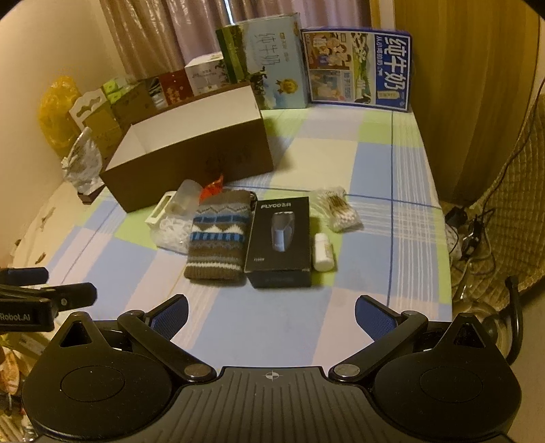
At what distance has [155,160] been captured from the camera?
41.7 centimetres

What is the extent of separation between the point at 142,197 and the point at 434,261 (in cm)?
53.8

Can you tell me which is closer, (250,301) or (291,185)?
(250,301)

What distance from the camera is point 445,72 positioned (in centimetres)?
49.7

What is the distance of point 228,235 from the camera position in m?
0.353

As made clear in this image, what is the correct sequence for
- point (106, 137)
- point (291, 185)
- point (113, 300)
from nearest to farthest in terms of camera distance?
1. point (113, 300)
2. point (291, 185)
3. point (106, 137)

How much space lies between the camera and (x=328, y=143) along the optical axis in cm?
51.8

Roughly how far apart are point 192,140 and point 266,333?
1.084ft

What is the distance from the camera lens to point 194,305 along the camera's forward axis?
331 mm

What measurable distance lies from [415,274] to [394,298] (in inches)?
1.94

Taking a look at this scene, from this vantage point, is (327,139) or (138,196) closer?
(138,196)

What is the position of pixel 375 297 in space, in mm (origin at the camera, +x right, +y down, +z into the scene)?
(130, 78, 293)

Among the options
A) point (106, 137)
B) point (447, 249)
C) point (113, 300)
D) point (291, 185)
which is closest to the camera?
point (447, 249)

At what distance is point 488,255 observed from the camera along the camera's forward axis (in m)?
0.588

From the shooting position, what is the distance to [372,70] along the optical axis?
512mm

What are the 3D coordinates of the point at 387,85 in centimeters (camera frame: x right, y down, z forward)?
(29.9, -38.5, 52.6)

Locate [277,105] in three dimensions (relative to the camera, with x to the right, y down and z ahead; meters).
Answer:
(0.014, -0.366, 0.654)

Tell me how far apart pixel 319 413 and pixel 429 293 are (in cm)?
30.8

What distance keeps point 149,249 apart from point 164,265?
5.6 cm

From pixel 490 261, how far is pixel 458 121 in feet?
1.505

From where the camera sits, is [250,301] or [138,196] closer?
[250,301]

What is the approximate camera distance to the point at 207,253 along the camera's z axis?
347mm

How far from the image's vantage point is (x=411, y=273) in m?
0.302
